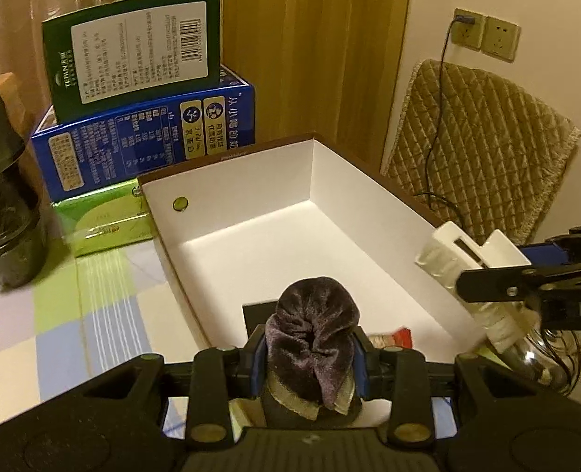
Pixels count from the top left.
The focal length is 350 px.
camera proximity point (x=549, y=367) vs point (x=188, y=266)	point (x=188, y=266)
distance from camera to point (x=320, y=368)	124 millimetres
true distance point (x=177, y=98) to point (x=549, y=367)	755 millimetres
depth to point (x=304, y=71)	677 millimetres
